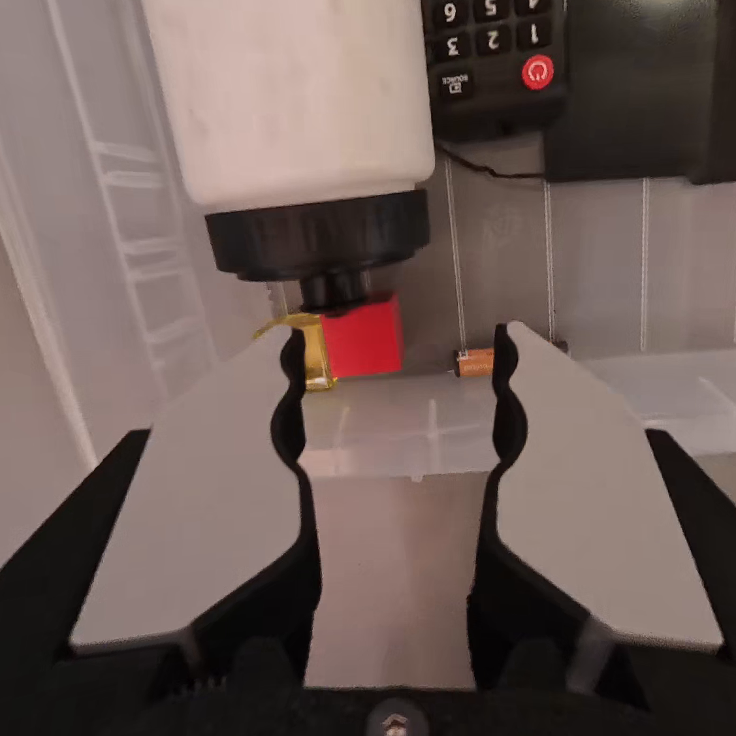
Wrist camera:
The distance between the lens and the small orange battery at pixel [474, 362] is 19.6 centimetres.
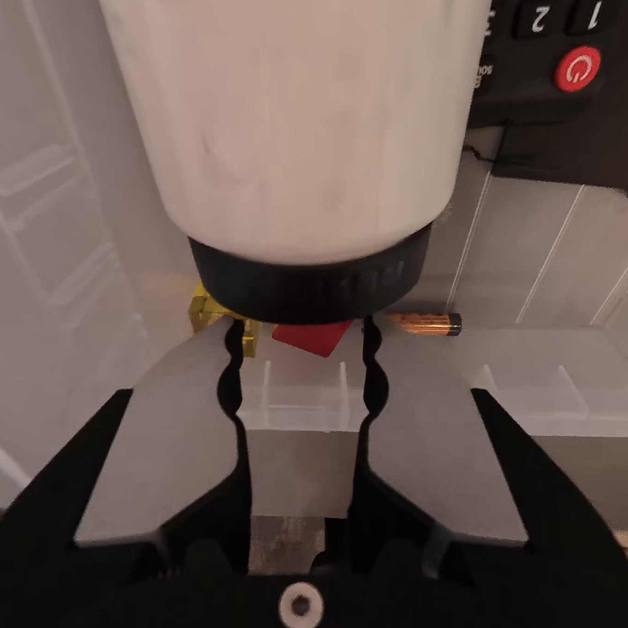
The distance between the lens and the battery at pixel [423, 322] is 16.5 centimetres.
